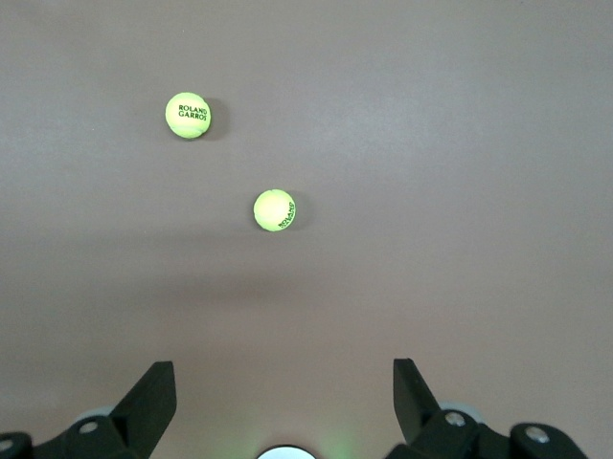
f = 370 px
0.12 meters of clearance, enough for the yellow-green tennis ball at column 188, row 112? yes
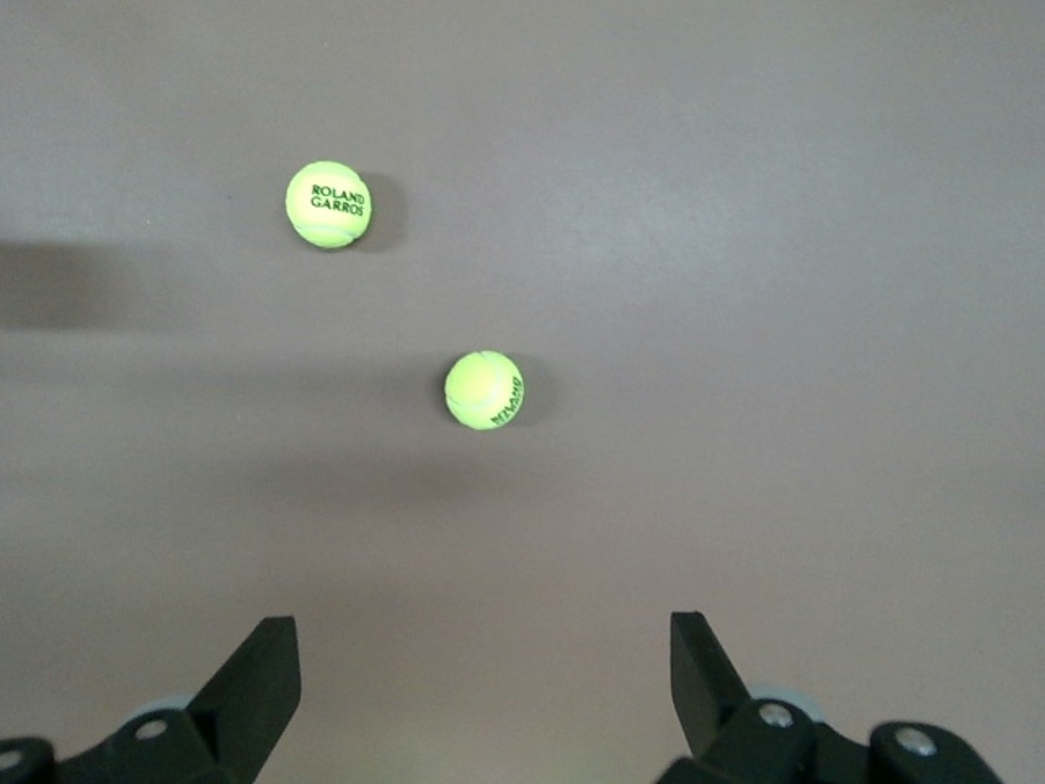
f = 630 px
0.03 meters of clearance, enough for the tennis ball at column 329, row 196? no
